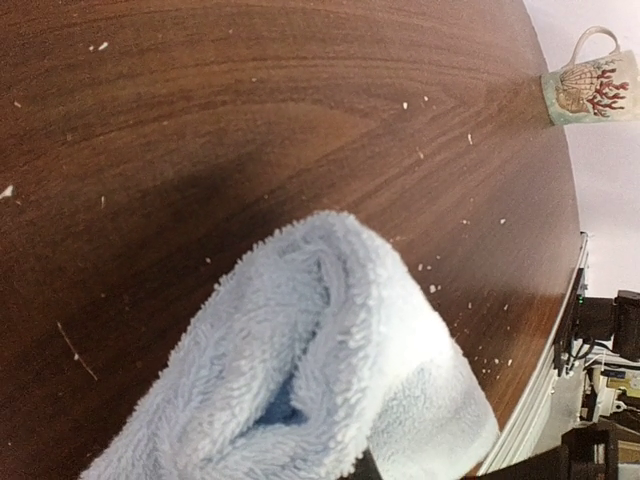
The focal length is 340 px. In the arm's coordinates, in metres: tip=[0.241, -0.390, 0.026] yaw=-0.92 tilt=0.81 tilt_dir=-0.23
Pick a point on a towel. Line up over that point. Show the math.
Towel: pixel (318, 357)
Spot straight below the gripper: (295, 404)
Error right in the image ≈ -0.016 m (as if seen from straight overhead; perspective puts the point's pixel right of the landing spot)
Error up in the image ≈ 0.027 m
Image right, in the arm's axes = (cos(yaw), sin(yaw)) = (cos(-0.92), sin(-0.92)) = (0.606, -0.796)
Image up, in the arm's axes = (-sin(yaw), cos(yaw)) = (0.796, 0.606)
Move = error right * image right + error up * image up = -0.016 * (0.606, -0.796) + 0.027 * (0.796, 0.606) = (0.012, 0.029) m
Goal = tip + move = (0.241, -0.390) + (0.012, 0.029) = (0.253, -0.361) m
Distance to move = sqrt(0.012^2 + 0.029^2) = 0.031 m
Already lined up (within 0.02 m)? 0.031 >= 0.02, so no
